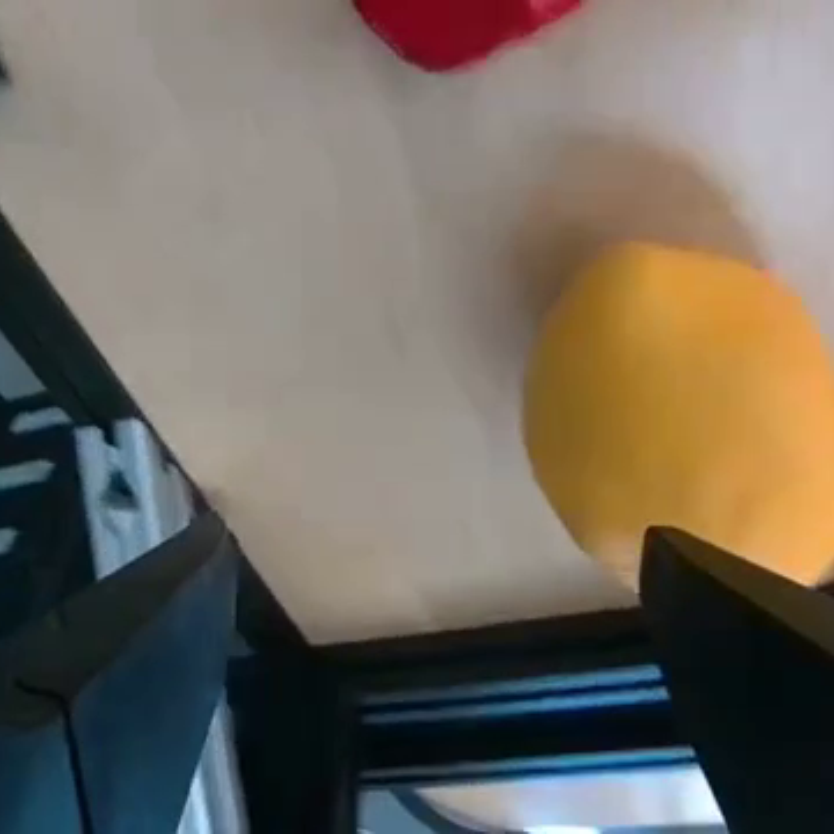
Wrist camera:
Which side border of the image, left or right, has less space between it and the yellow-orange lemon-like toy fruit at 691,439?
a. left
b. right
b.
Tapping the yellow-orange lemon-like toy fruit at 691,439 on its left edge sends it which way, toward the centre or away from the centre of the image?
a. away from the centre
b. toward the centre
a.
